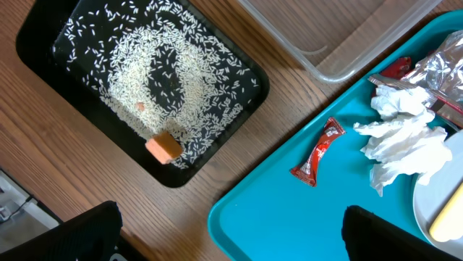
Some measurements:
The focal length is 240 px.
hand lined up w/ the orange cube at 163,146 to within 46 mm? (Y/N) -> N
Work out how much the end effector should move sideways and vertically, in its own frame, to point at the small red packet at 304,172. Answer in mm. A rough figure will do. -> 90 mm to the right / 102 mm down
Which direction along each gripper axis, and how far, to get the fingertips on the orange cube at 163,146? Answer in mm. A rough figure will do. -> 85 mm to the left / 72 mm down / 181 mm forward
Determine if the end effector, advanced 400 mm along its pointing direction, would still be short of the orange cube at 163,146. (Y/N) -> N
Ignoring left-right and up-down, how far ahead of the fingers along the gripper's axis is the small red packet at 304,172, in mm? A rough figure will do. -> 168 mm
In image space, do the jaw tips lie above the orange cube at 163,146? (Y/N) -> N
